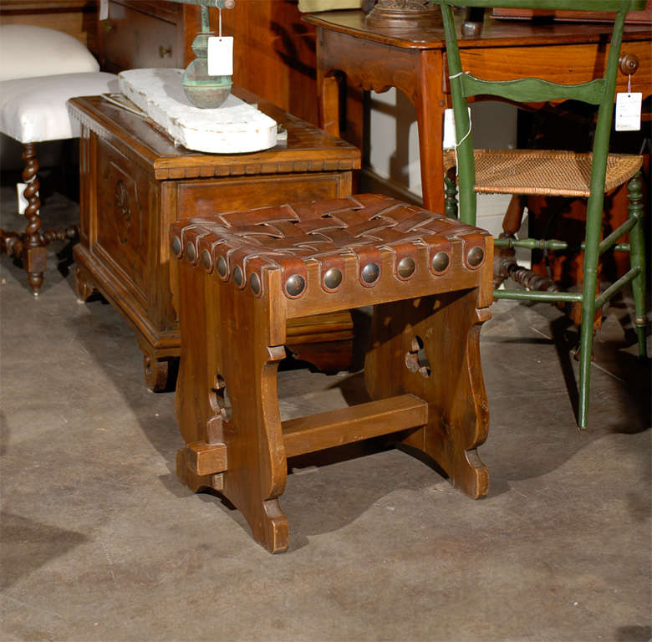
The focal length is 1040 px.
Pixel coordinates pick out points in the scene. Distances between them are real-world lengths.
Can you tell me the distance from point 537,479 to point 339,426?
1.54 ft

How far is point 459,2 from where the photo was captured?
2287mm

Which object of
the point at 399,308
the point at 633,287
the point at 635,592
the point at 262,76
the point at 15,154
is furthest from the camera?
the point at 15,154

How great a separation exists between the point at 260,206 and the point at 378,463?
0.71m

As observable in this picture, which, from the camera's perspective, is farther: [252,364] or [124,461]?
[124,461]

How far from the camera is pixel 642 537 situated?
203 centimetres

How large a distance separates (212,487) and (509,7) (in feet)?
4.00

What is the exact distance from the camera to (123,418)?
8.34 feet

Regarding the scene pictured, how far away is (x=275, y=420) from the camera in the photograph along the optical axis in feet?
6.24

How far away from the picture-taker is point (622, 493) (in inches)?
86.6

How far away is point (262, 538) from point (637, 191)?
1397 mm

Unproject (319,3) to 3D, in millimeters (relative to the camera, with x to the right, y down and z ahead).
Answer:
(-18, -933, 3049)

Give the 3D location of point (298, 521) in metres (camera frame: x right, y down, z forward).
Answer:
(-0.05, 0.40, 2.09)

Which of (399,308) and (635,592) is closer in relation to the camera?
(635,592)

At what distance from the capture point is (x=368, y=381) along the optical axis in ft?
8.16

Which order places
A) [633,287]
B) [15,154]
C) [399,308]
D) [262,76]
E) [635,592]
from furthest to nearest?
[15,154]
[262,76]
[633,287]
[399,308]
[635,592]

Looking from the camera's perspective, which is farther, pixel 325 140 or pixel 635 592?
pixel 325 140

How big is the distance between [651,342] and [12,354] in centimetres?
183

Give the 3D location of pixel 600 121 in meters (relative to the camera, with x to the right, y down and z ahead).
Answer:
(0.62, -0.45, 2.32)

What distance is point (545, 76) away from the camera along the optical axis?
2570 millimetres

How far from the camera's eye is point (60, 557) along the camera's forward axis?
76.8 inches

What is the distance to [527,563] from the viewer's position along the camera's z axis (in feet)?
6.40

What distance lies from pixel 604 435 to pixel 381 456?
21.3 inches
